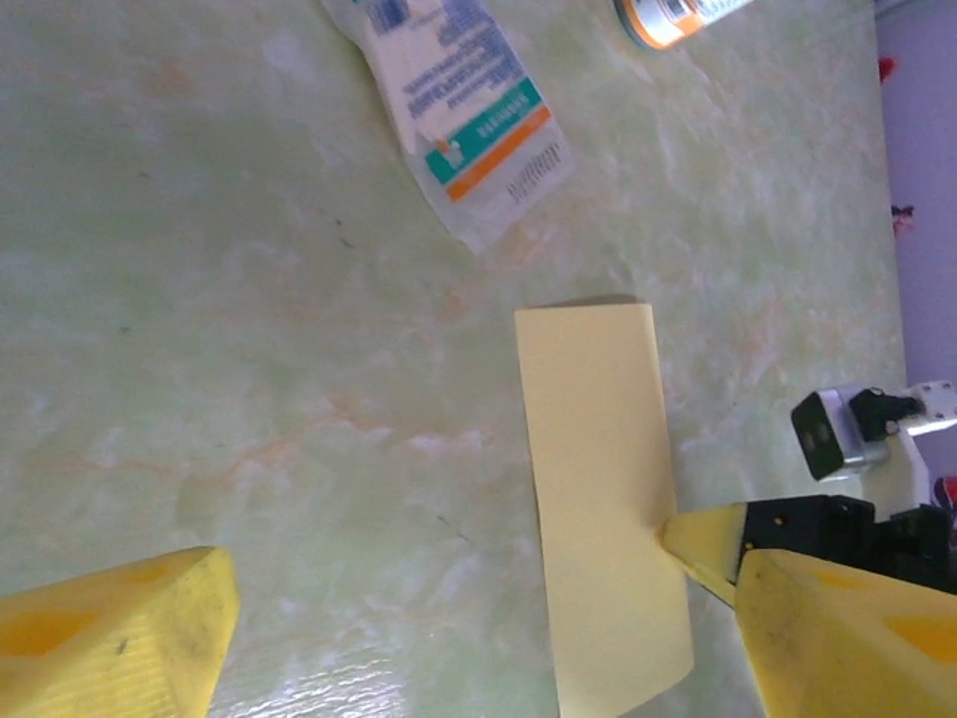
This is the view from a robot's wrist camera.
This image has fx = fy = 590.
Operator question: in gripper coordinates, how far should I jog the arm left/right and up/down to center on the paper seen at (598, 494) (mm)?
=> 55 right, then 126 down
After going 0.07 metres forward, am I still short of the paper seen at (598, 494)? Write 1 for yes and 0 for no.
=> 1
